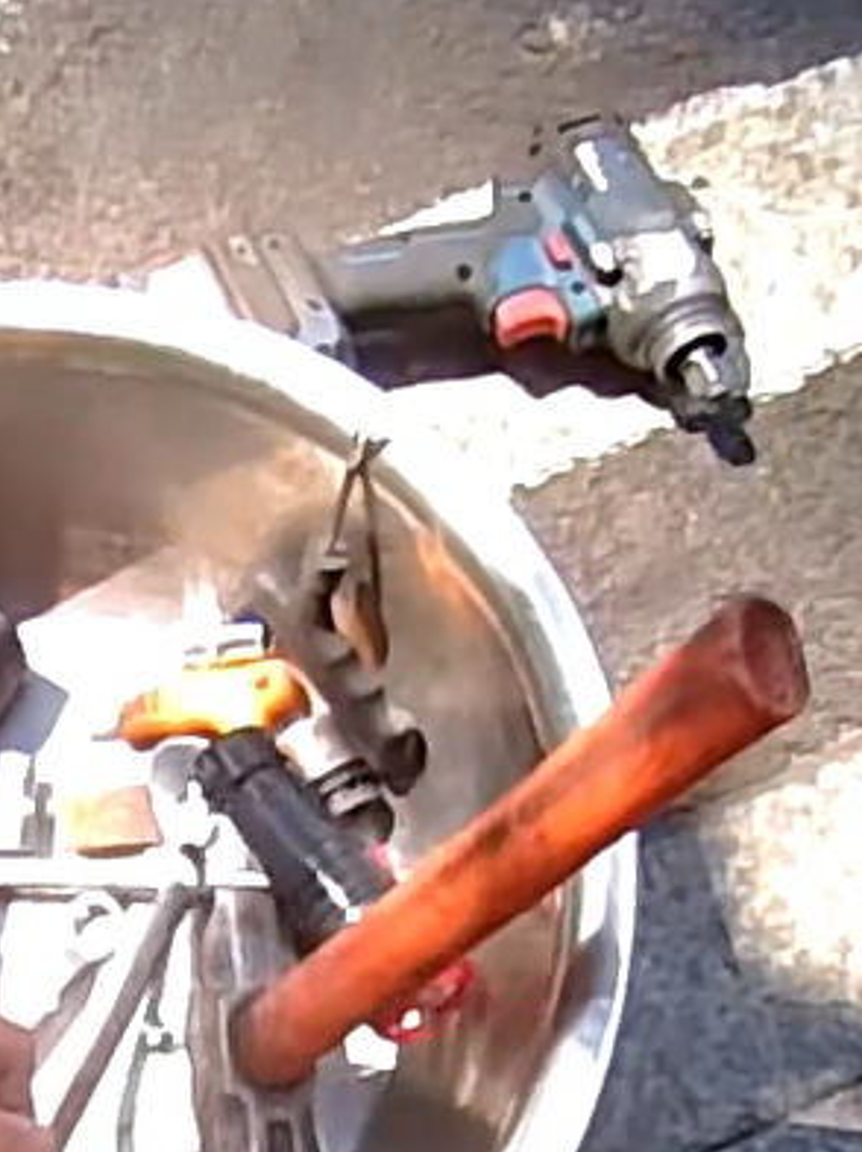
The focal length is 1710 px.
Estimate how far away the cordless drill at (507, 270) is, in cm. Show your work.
Endpoints: (148, 278), (751, 438)
Actual size ≈ 27.6 cm
Apparent size = sqrt((751 - 148)^2 + (438 - 278)^2) = 624 px
Depth = focal length * actual size / apparent size = 1710 * 27.6 / 624 = 75.6 cm
